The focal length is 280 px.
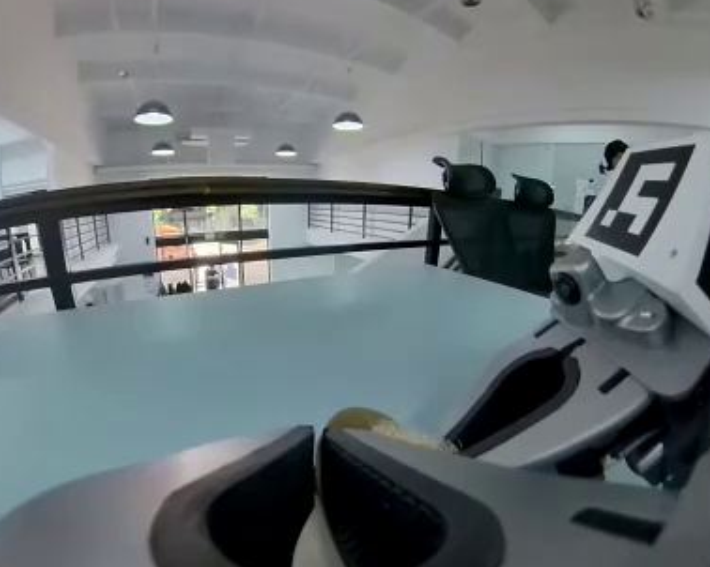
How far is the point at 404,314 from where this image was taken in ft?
1.614

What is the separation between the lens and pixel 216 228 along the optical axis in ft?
19.629

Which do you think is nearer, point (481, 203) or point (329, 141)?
point (481, 203)

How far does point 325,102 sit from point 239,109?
1.677 metres

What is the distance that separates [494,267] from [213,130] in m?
5.897

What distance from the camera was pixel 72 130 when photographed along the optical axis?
9.563ft

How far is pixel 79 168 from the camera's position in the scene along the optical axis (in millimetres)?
3462

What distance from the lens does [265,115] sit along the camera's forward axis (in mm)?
4973

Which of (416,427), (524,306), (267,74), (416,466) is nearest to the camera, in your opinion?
(416,466)

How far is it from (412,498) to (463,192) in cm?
103.2

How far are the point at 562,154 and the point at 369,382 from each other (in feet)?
18.164

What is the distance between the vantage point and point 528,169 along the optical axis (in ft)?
14.697

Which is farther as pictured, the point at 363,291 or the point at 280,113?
the point at 280,113

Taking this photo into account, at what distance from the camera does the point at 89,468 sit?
13.7 cm

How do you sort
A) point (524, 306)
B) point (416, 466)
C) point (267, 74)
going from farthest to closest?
point (267, 74) → point (524, 306) → point (416, 466)

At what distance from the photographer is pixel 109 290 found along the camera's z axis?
12.871 feet

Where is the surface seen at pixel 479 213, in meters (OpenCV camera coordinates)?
(0.460, -0.258, 1.004)

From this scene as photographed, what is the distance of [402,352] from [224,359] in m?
0.229

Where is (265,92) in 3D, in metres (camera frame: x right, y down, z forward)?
(-1.507, -3.456, 4.396)

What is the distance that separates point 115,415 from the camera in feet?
0.642

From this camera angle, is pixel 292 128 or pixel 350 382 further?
pixel 292 128

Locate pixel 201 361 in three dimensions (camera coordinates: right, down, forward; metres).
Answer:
(-0.184, 0.095, 0.305)

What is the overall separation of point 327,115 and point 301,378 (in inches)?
248.96
